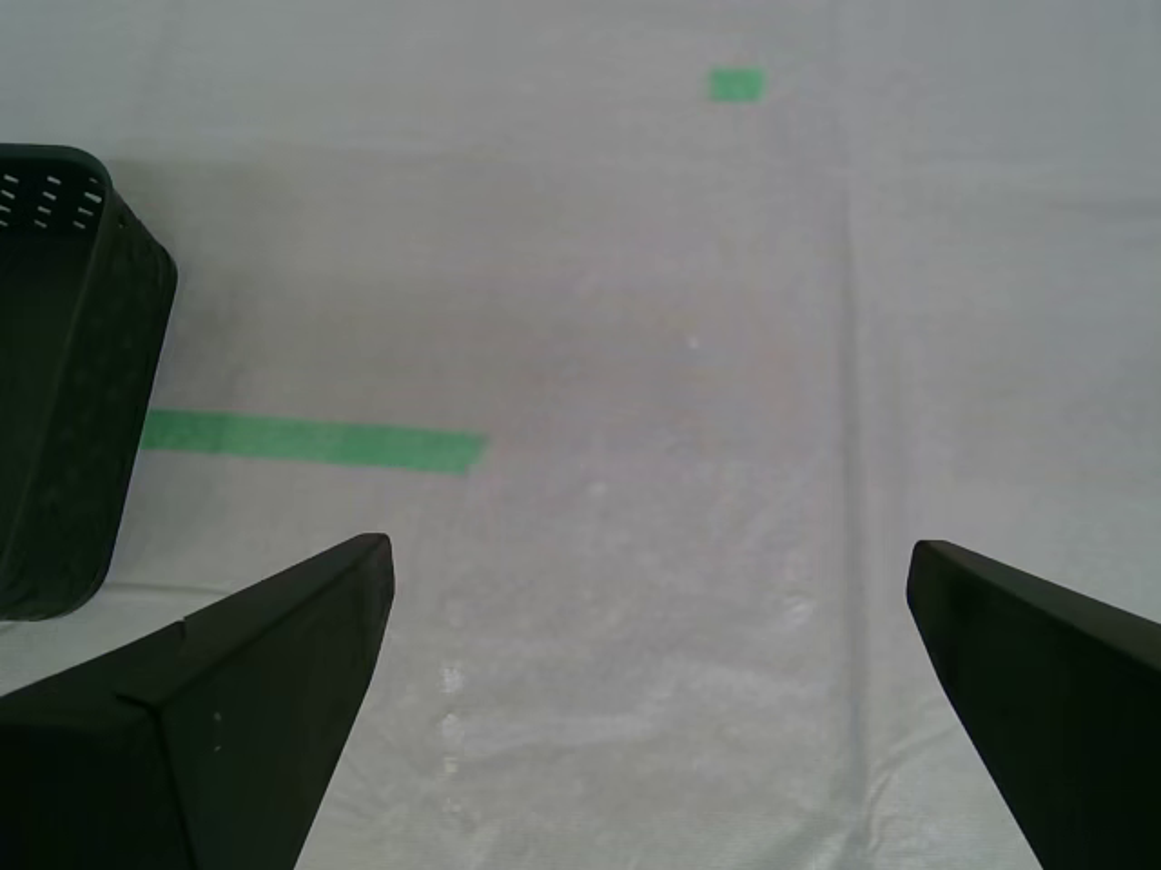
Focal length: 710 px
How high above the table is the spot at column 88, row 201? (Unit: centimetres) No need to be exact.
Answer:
3 cm
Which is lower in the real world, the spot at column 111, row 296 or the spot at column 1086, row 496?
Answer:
The spot at column 1086, row 496
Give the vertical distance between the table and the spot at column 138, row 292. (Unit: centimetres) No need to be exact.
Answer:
3 cm
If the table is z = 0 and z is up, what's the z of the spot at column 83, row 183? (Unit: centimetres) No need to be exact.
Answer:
4 cm
